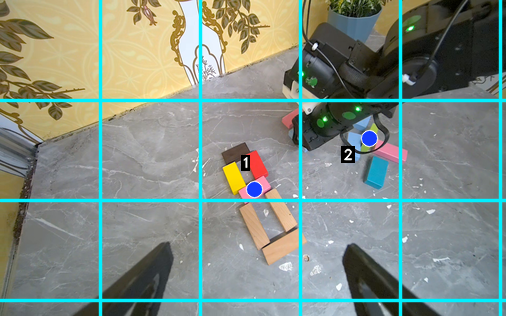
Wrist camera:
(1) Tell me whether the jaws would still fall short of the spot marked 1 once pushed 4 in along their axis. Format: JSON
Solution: {"answer": true}
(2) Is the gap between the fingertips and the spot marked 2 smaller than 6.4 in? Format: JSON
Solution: {"answer": false}
